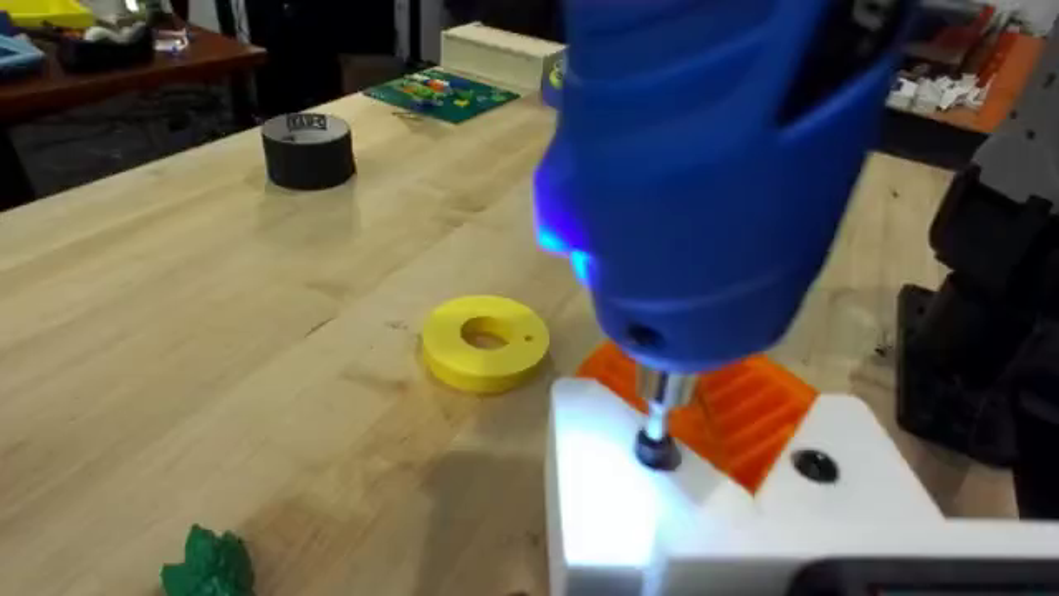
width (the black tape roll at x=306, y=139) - 3.2 inches
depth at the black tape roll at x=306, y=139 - 23.2 inches
